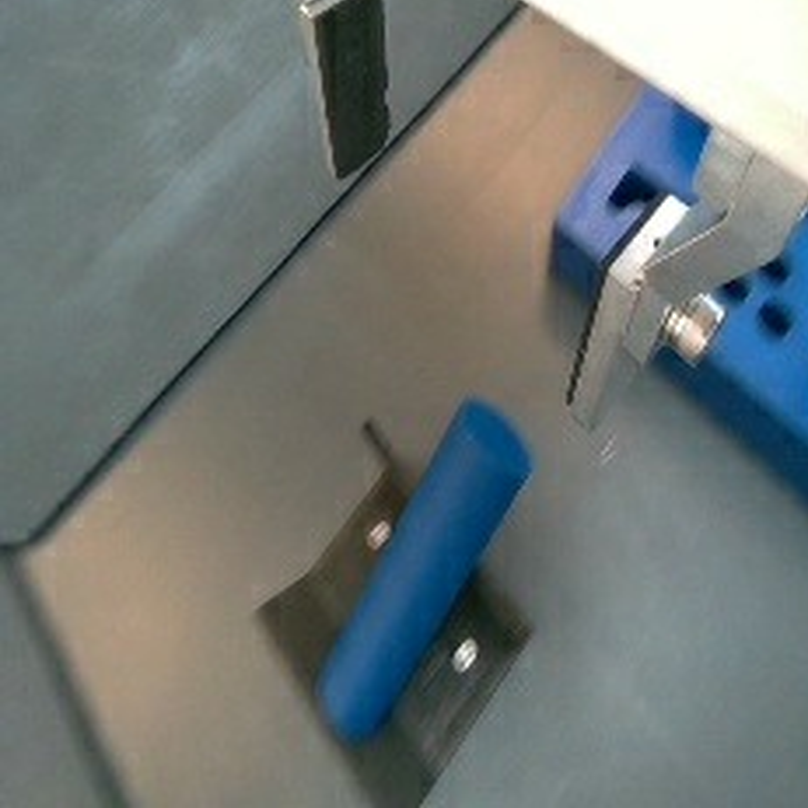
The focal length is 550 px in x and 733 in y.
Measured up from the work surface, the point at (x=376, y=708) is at 4.7 centimeters.
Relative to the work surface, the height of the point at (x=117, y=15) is 11.7 centimeters.
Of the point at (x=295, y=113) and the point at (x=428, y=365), the point at (x=428, y=365) is lower.
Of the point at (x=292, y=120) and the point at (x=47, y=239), the point at (x=47, y=239) is higher.
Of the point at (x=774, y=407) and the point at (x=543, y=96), the point at (x=774, y=407) is higher.
